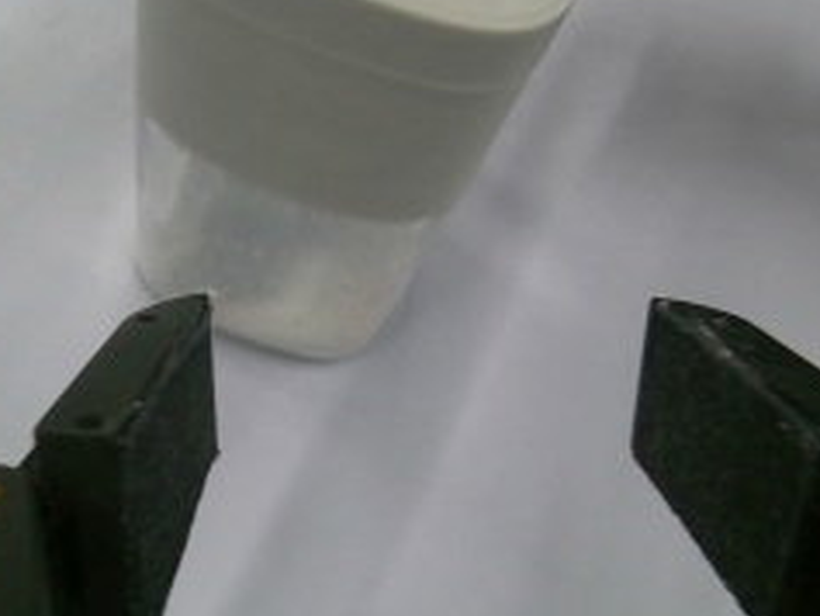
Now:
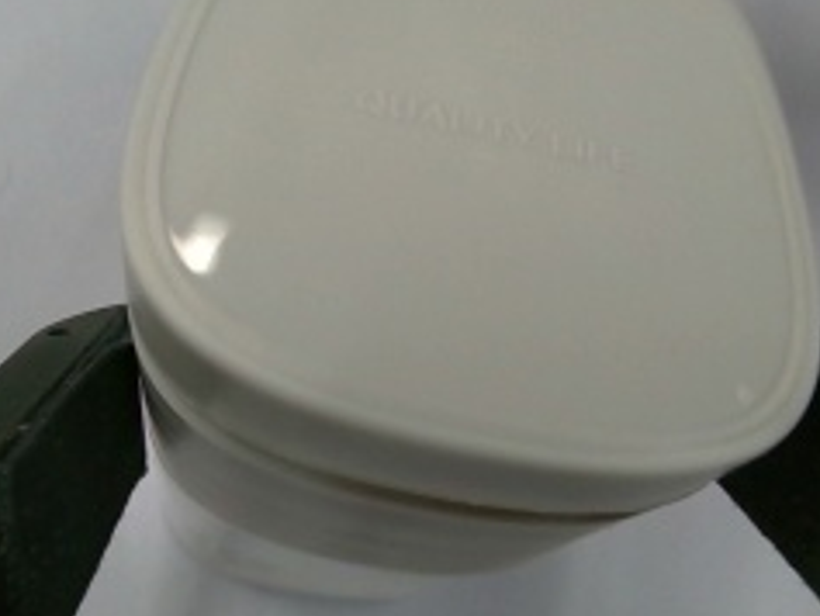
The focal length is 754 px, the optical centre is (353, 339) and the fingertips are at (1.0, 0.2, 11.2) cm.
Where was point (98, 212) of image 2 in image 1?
[127, 49]
